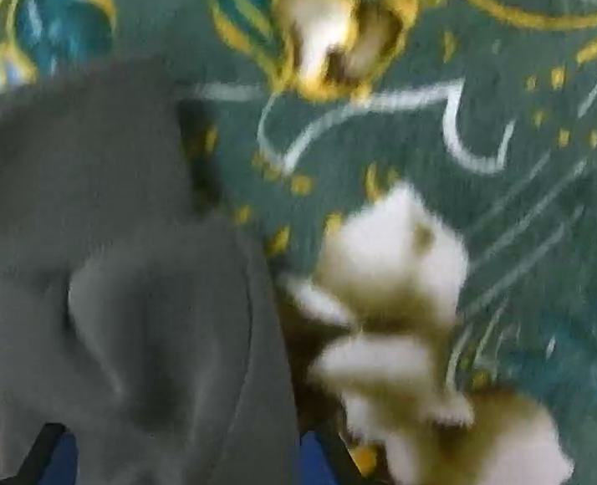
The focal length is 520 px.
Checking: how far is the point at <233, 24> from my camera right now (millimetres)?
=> 157 millimetres.
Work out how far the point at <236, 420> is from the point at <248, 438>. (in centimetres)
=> 0.8 centimetres.
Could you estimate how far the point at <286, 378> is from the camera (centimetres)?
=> 16.2 centimetres.
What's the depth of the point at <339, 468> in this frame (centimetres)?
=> 9.5 centimetres.
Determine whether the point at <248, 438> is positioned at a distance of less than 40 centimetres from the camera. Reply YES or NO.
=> YES.
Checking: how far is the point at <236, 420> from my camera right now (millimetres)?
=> 163 millimetres.
